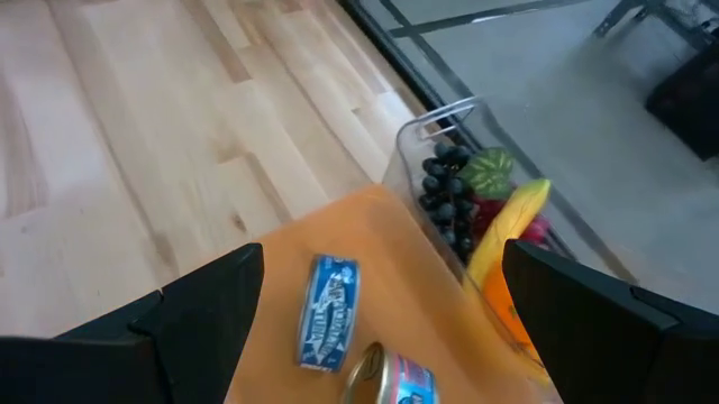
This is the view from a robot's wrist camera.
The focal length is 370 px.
- Gripper needs to face the blue tin @ (333,287). What's the shift across and up/down? (Unit: centimetres)
= 2.7 left and 8.8 down
- In the approach direction, what's the distance between the fingertips and the blue tin @ (333,287)? (Unit: centimetres) Just the number.
= 11.5
